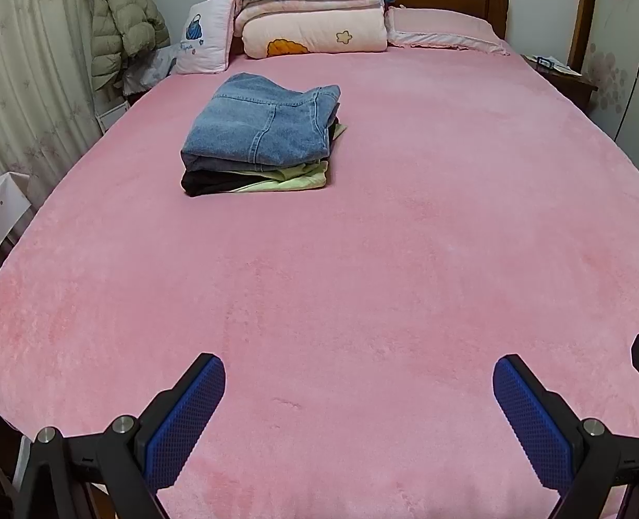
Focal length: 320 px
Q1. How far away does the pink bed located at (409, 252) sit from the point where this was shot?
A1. Depth: 16.8 in.

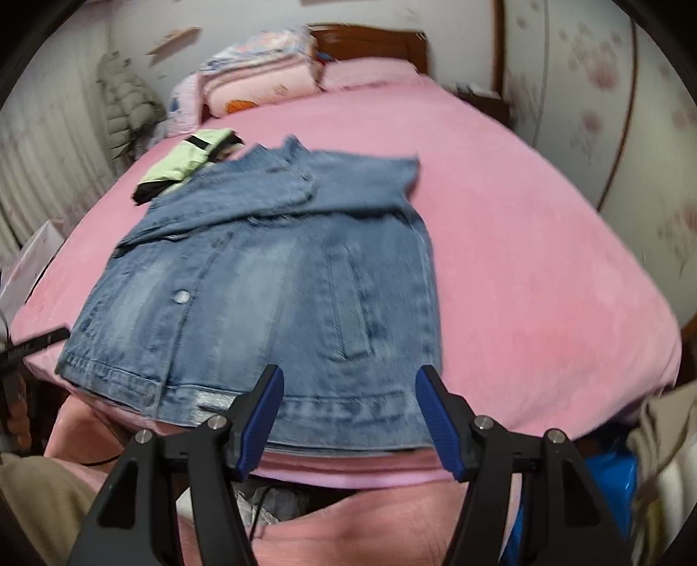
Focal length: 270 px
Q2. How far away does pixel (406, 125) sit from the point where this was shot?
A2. Depth: 24.5 in.

